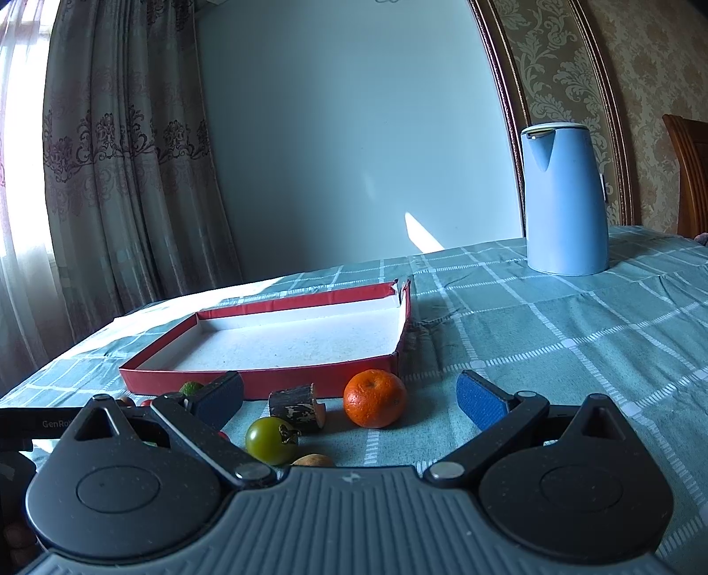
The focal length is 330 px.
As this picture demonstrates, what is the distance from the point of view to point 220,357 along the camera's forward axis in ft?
1.230

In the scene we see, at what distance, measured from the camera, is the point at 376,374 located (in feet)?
0.745

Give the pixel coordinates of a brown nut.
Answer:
(313, 460)

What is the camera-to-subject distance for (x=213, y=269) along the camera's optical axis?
1363 mm

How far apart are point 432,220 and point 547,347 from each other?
0.915m

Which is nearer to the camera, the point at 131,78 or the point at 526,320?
the point at 526,320

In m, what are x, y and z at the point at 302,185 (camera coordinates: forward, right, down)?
(1.247, -0.186, -0.432)

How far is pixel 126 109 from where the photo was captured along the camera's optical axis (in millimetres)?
887

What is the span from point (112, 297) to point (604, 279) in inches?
49.98

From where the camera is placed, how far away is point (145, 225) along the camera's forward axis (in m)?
1.031

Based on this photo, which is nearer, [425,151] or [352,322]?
[352,322]

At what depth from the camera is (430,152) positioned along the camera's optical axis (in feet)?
3.410

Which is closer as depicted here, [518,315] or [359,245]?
[518,315]

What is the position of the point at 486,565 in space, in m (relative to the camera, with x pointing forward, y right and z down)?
(0.033, 0.019, 0.039)

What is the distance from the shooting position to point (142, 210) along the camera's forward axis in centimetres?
101.9

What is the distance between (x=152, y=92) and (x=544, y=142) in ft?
4.615

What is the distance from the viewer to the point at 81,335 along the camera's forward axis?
783mm

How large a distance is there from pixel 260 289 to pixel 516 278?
49.0 cm
